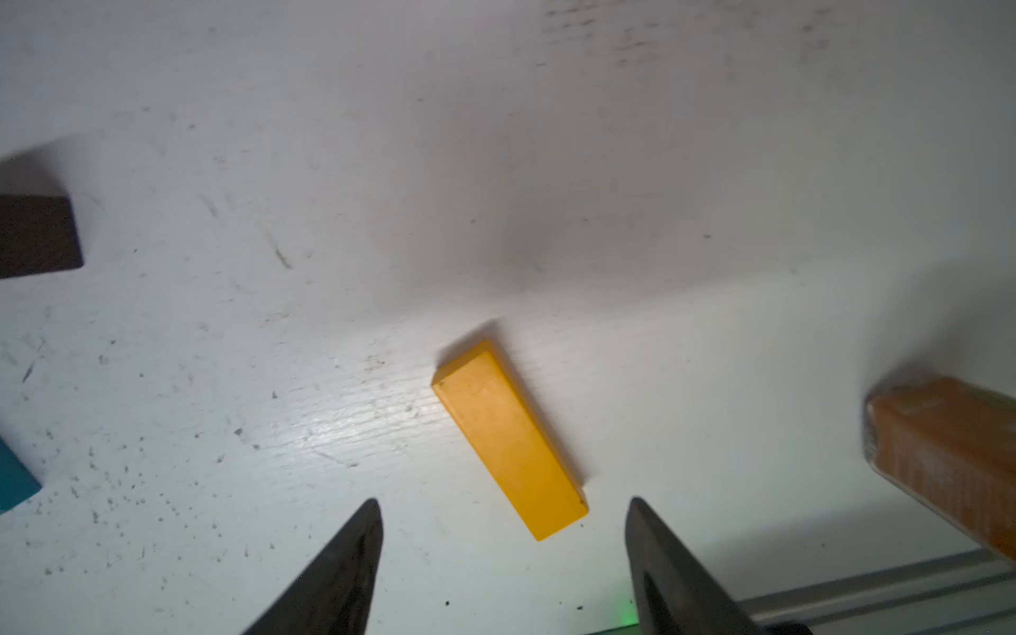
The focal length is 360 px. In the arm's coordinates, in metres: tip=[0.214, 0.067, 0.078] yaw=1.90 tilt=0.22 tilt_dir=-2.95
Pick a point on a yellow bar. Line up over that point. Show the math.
Yellow bar: at (478, 391)
Spot straight below the gripper: (503, 406)
Gap right in the picture ~ -0.011 m
Gap up in the picture ~ 0.007 m
Picture right, in the arm's axes = (cos(yaw), sin(yaw)) = (cos(1.90), sin(1.90)) = (-0.323, 0.946)
Picture up, in the arm's axes = (-sin(yaw), cos(yaw)) = (-0.946, -0.323)
Move = gap right * picture right + gap up * picture up = -0.011 * (-0.323, 0.946) + 0.007 * (-0.946, -0.323) = (-0.003, -0.013) m
Goal = tip + move = (0.214, 0.067) + (-0.003, -0.013) = (0.211, 0.054) m
Length of the move = sqrt((-0.003)**2 + (-0.013)**2) = 0.013 m
Lined up before moving (within 0.02 m)? 0.013 < 0.02, so yes
